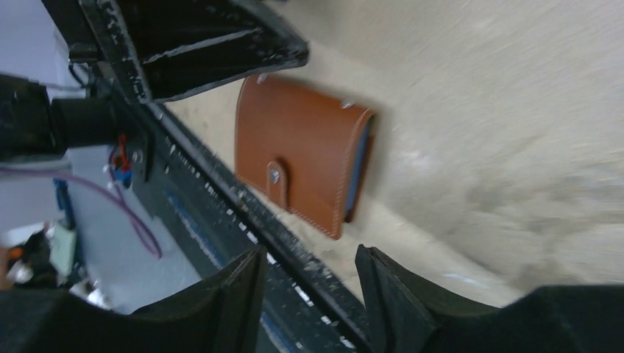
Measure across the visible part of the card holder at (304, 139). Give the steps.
True size ≈ 7.8 cm
Edges: (278, 205), (319, 91)
Size in pixels = √((319 − 278)² + (205 − 91)²) = 121 px
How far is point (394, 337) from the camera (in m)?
0.082
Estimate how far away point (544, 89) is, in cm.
12.1
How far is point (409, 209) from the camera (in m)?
0.172
